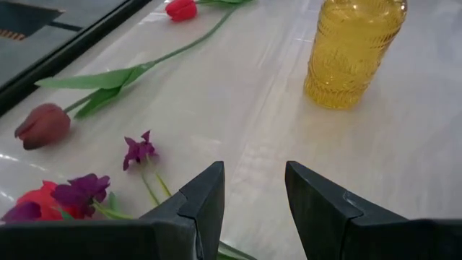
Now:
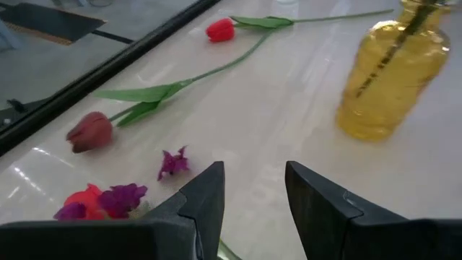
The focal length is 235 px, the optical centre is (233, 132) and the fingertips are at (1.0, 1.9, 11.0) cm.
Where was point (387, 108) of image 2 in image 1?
[352, 73]
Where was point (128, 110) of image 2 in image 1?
[86, 99]
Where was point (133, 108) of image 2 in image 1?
[91, 96]
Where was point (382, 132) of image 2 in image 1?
[350, 99]
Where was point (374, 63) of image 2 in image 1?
[336, 26]
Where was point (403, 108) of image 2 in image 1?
[368, 71]
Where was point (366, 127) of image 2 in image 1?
[334, 95]
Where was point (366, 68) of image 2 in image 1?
[329, 33]
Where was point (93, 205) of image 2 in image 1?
[49, 203]
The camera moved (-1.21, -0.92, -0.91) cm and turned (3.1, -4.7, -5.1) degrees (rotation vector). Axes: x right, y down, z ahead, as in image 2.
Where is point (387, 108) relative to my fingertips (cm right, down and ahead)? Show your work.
Same point in image 1: (352, 73)
Lens distortion: small
Corrected for the turn = (352, 73) rotated by (-3.1, 4.7, 5.1) degrees = (380, 96)
Disparity in y = 96 - 108 = -12 px
Pixels from centre = 96 - 132 = -36 px
Depth = (focal length · move down - pixels from centre · move ahead) / disparity = (235 · (-0.92) - (-36) · (-0.91)) / (-12) = (-216.2 - 32.76) / (-12) = -248.96 / (-12) = 20.7 cm
Right of the camera ≈ 13.7 cm
Down from the camera ≈ -2.1 cm
From the fingertips = (right, down, depth) - fingertips = (13.7, -2.1, 20.7) - (1.0, 1.9, 11.0) = (12.7, -4.0, 9.7) cm
Would closing now pinch that exact spot? no
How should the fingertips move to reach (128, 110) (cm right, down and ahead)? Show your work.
Same point in image 1: (86, 99)
Lens distortion: small, but there's too little parallax to triangulate reliably
Estimated depth ≈ 27.2 cm
Right of the camera = (x - centre x) · depth / focal length = (128 - 233) · 27.2 / 235 = -12.2 cm
Down from the camera = (y - centre y) · depth / focal length = (110 - 132) · 27.2 / 235 = -2.5 cm
From the fingertips = (right, down, depth) - fingertips = (-12.2, -2.5, 27.2) - (1.0, 1.9, 11.0) = (-13.2, -4.4, 16.2) cm
Would closing now pinch that exact spot? no
